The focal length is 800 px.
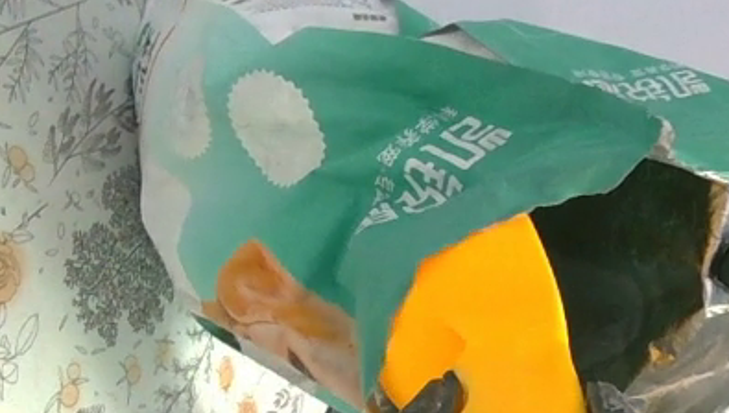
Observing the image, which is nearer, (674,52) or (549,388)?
(549,388)

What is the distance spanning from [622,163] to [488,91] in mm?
64

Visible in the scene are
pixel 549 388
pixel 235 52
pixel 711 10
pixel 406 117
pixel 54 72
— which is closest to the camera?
pixel 549 388

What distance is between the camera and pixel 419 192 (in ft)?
0.751

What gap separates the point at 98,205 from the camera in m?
0.428

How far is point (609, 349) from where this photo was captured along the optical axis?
0.244m

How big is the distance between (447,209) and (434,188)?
0.062 ft

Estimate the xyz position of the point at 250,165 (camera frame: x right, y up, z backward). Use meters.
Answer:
(-0.037, 0.013, -0.286)

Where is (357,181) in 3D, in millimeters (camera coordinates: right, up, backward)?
(-1, 7, -250)

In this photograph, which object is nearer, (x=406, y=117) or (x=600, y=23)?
(x=406, y=117)

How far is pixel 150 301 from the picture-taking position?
17.90 inches

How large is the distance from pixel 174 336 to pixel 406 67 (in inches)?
10.61

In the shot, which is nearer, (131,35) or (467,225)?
(467,225)

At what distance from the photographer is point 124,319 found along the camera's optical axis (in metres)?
0.433

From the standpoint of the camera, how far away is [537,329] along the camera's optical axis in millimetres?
149

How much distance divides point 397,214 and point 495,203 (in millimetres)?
34

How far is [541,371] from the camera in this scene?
132 mm

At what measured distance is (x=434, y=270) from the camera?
0.183 meters

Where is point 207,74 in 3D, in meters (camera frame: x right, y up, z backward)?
(-0.054, 0.047, -0.311)

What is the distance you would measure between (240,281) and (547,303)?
150 mm

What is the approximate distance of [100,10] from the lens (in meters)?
0.452

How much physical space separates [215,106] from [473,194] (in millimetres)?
129

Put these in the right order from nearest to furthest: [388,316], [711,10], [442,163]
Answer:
[388,316], [442,163], [711,10]
